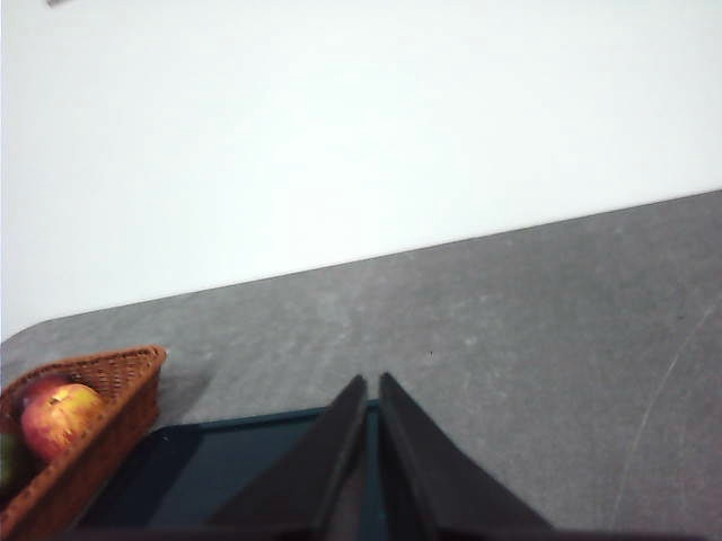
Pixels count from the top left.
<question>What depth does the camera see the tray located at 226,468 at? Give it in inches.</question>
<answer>17.0 in.</answer>
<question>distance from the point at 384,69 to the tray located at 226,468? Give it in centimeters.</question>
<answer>52.2 cm.</answer>
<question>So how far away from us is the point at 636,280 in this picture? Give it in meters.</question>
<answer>0.529 m.</answer>
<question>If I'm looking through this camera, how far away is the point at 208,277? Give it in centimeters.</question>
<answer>85.7 cm.</answer>
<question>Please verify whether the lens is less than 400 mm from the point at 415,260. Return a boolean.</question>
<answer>False</answer>
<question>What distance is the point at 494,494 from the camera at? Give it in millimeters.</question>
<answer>73 mm.</answer>
